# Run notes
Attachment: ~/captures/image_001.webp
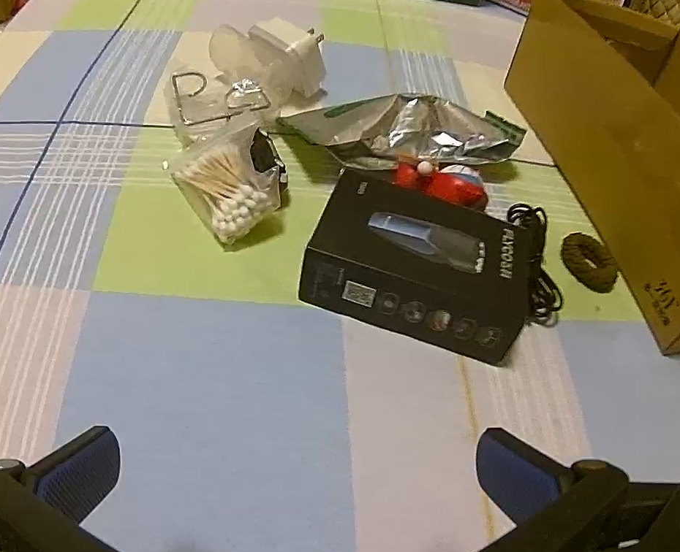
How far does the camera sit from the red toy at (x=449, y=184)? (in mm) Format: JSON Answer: {"answer_mm": 355}
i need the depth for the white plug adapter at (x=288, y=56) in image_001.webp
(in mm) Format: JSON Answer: {"answer_mm": 409}
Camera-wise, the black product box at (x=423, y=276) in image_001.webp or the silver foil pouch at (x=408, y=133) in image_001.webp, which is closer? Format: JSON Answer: {"answer": "black product box"}
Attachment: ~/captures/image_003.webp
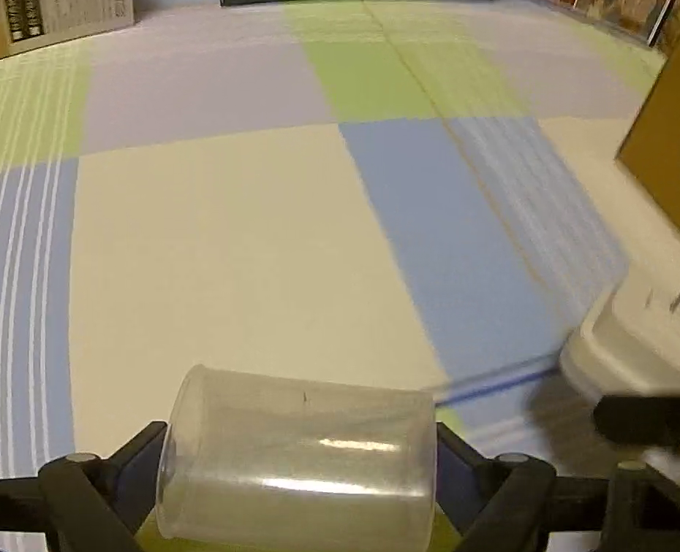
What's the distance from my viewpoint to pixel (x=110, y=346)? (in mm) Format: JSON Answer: {"answer_mm": 195}
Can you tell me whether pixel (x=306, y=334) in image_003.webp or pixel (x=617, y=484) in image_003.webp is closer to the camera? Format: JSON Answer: {"answer": "pixel (x=617, y=484) in image_003.webp"}
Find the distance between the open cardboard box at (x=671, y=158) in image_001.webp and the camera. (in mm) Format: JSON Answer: {"answer_mm": 322}
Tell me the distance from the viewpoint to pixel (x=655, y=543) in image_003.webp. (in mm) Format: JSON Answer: {"answer_mm": 62}
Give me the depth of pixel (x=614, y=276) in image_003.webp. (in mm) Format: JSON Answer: {"answer_mm": 268}
